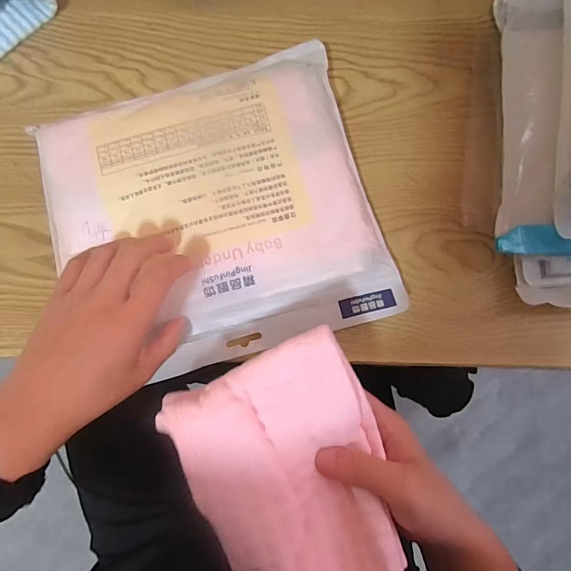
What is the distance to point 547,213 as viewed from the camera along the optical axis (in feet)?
1.072

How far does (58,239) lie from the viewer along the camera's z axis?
357 millimetres

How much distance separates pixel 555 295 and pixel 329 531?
0.264m

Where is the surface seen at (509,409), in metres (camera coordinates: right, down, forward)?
(0.576, 0.320, 1.020)

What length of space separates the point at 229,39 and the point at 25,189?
261mm

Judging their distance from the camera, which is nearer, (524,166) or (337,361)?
(337,361)

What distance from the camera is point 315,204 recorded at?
1.139 feet

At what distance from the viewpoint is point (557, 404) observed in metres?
1.013

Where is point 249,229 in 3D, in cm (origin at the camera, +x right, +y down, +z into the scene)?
(-3.1, -4.8, 34.1)

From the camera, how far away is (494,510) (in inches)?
38.33

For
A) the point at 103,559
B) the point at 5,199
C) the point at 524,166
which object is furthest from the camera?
the point at 103,559

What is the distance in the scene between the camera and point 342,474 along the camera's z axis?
26.1 cm

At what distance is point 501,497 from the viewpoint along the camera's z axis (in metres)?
0.983

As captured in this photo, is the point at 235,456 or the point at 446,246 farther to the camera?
the point at 446,246

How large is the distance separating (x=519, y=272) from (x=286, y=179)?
22.0cm

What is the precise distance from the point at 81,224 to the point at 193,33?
241 mm

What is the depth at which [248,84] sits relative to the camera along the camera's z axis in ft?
1.200

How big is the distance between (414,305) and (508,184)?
0.129m

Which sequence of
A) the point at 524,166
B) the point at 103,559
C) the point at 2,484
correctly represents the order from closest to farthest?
the point at 2,484, the point at 524,166, the point at 103,559

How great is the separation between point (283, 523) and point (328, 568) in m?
0.039

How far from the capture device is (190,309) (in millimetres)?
341

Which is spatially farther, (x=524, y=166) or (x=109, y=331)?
(x=524, y=166)

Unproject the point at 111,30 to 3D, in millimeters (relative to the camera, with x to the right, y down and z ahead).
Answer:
(-185, -272, 422)
